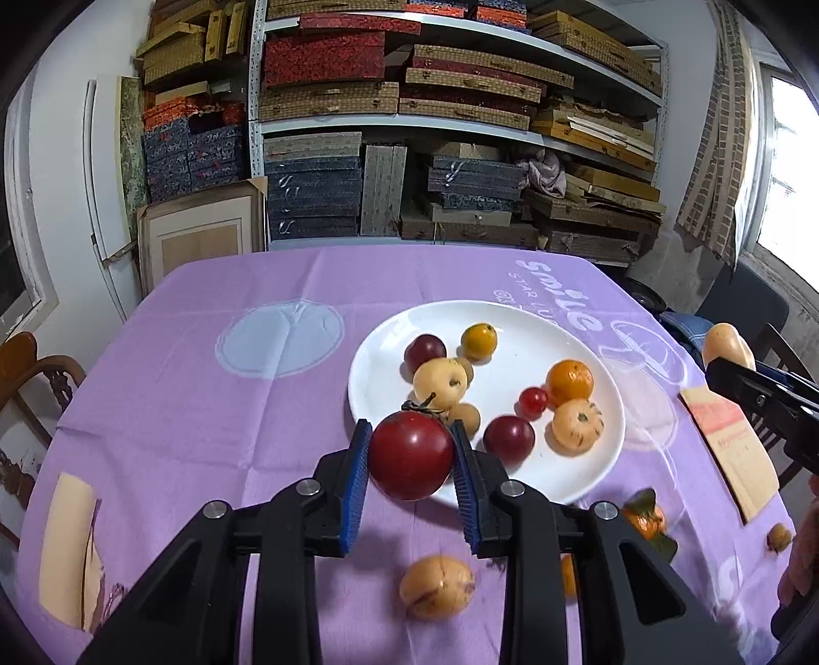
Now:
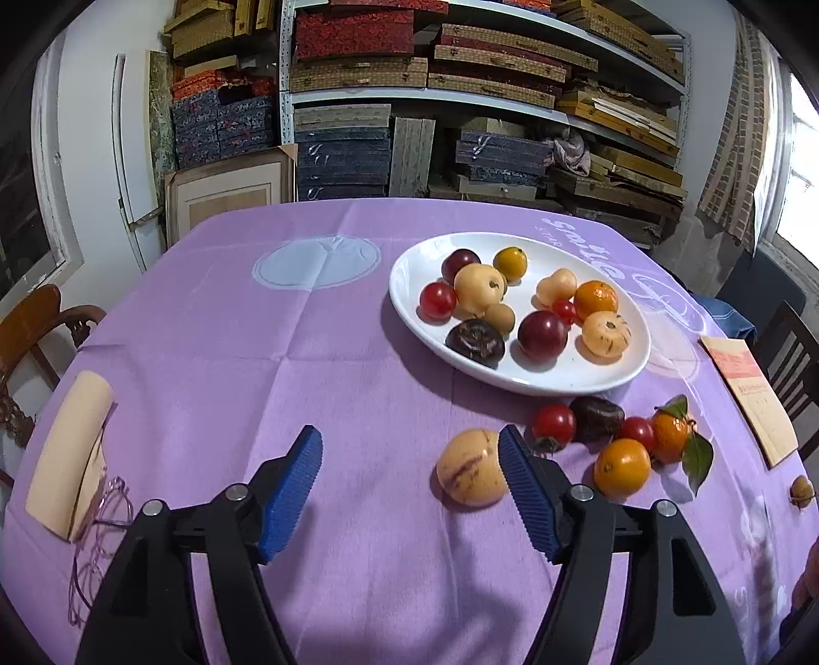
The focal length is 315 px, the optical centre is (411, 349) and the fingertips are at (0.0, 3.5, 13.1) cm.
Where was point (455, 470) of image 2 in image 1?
[414, 598]
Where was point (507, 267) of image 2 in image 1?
[474, 346]
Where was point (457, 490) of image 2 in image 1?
[418, 612]
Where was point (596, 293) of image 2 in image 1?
[569, 376]
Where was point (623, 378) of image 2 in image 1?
[593, 482]
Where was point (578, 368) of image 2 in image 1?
[547, 463]
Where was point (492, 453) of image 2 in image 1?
[447, 589]
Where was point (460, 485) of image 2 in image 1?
[420, 609]
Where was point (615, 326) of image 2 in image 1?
[587, 418]
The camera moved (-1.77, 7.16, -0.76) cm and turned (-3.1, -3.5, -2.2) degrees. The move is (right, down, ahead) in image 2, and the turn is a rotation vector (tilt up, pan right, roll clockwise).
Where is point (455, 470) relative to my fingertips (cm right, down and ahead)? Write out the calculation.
In image 1: (414, 598)
Lens distortion: too large to triangulate
Depth ≈ 15.3 cm
Right of the camera ≈ 2.3 cm
Down from the camera ≈ 6.3 cm
From the fingertips = (right, down, depth) - fingertips = (2.3, 6.3, 15.3) - (0.0, 3.5, 13.1) = (2.3, 2.8, 2.2) cm
Between the fingers? no
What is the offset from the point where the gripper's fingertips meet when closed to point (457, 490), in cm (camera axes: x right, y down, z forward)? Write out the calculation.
In image 1: (418, 612)
Lens distortion: too large to triangulate
Depth ≈ 15.1 cm
Right of the camera ≈ 2.4 cm
Down from the camera ≈ 7.4 cm
From the fingertips = (right, down, depth) - fingertips = (2.4, 7.4, 15.1) - (0.0, 3.5, 13.1) = (2.4, 3.9, 2.0) cm
Between the fingers? no
